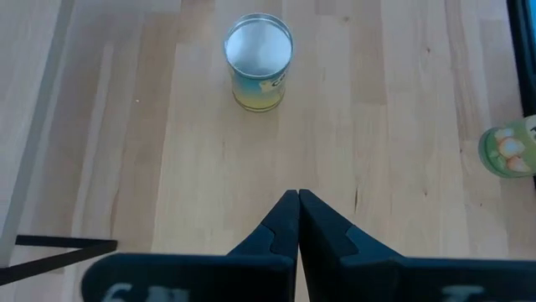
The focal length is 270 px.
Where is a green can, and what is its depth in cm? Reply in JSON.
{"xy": [507, 145], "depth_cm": 30.9}
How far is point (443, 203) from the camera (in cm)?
33.3
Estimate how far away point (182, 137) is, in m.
0.338
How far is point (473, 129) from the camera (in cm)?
35.4
